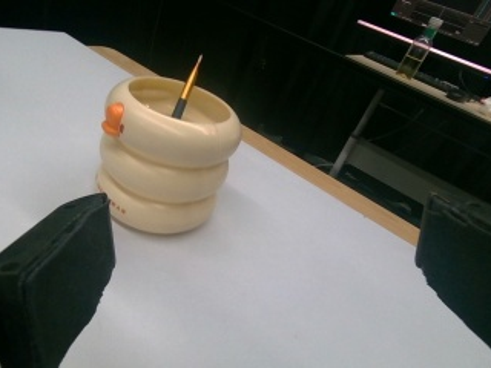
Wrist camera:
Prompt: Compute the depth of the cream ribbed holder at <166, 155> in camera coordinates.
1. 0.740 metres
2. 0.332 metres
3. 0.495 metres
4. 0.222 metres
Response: 4.

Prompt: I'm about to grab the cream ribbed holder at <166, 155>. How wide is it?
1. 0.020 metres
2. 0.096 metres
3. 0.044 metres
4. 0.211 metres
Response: 2.

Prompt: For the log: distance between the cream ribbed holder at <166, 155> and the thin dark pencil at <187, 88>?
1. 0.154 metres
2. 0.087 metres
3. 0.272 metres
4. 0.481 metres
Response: 2.

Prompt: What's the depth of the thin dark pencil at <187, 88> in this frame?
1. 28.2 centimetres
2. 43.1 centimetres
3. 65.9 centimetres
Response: 1.

